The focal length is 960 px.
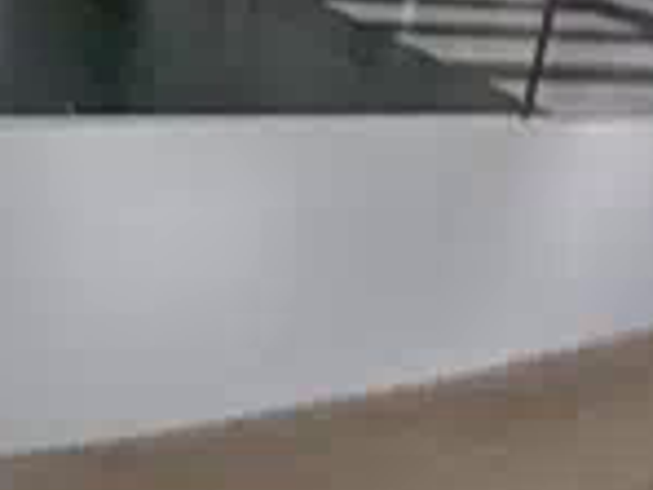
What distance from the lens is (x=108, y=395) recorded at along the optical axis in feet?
1.348

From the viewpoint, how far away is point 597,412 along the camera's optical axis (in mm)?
446

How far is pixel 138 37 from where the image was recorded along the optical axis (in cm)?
459.7

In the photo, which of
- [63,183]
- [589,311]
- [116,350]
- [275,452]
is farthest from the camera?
[63,183]

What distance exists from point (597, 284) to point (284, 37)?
14.946 ft

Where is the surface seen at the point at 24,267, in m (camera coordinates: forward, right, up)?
(0.507, -0.165, -0.012)

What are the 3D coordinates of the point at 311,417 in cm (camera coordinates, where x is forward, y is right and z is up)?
(40.0, -0.7, -7.2)

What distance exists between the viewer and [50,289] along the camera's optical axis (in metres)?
0.491

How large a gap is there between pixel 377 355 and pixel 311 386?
0.049m

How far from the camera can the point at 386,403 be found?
1.369ft

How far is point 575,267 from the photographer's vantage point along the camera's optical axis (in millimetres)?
627

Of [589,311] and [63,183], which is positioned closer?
[589,311]

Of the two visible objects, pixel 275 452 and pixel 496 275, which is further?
pixel 496 275

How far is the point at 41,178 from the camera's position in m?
0.628

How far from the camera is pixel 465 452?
402 mm

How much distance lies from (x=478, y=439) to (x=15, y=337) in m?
0.216

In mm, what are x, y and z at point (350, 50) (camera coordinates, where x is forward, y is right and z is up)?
(4909, 112, 994)

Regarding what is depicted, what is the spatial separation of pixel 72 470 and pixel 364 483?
0.366 ft

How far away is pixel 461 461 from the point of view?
1.296 feet

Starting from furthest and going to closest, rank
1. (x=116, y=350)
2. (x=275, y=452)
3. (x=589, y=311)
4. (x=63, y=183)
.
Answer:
1. (x=63, y=183)
2. (x=589, y=311)
3. (x=116, y=350)
4. (x=275, y=452)

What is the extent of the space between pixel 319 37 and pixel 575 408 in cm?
481.4

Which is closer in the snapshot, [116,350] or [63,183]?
[116,350]
